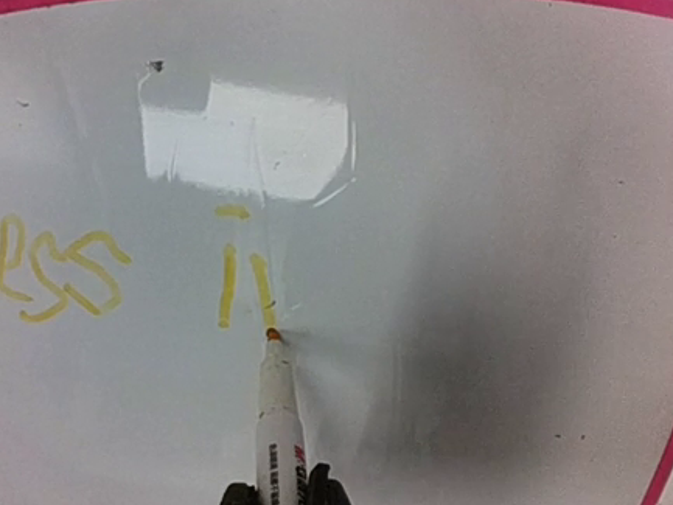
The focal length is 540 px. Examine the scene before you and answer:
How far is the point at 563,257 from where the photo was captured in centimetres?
12.8

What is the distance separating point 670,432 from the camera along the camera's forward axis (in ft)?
0.455

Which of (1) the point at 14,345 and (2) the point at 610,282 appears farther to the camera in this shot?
(1) the point at 14,345

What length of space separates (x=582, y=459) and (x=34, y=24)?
0.671ft

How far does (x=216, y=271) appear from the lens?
136 millimetres

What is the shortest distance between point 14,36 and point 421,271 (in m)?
0.131

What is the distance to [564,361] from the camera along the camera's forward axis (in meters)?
0.136

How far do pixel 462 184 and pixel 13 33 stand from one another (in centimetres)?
13.1

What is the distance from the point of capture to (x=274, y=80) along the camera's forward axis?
0.123 m

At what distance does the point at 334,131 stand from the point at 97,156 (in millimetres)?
64

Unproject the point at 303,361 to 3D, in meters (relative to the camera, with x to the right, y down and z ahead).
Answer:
(-0.008, 0.029, 0.141)

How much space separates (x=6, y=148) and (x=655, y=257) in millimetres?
182

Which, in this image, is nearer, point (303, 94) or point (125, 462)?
point (303, 94)

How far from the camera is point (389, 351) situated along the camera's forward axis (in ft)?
0.456

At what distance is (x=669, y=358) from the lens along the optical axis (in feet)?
0.433

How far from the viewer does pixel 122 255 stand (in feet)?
0.450

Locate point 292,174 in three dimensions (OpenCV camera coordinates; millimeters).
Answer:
(-10, -19, 128)

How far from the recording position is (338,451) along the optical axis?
5.87 inches

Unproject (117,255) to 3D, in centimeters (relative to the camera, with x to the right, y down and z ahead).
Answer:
(-5.9, 0.1, 13.7)

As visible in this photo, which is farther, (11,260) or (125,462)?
(125,462)

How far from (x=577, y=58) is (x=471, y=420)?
0.324 feet
